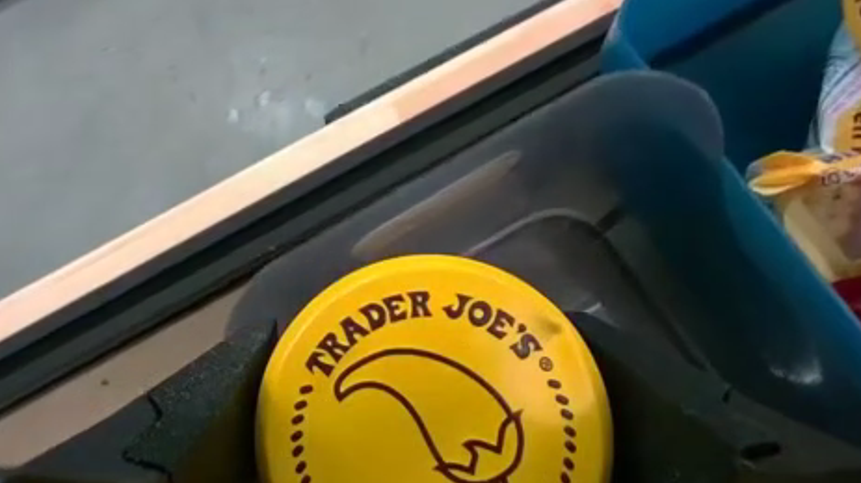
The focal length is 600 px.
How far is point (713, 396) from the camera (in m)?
0.073
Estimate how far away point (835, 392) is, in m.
0.158
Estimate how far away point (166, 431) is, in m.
0.065
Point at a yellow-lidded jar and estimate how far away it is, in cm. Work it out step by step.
Position in the image: (436, 407)
Edge pixels: (257, 409), (609, 409)
Size in pixels = 609 - 257 = 352 px
True size ~ 4.6 cm
Distance = focal length * true size / size in pixels = 600 * 4.6 / 352 = 7.8 cm
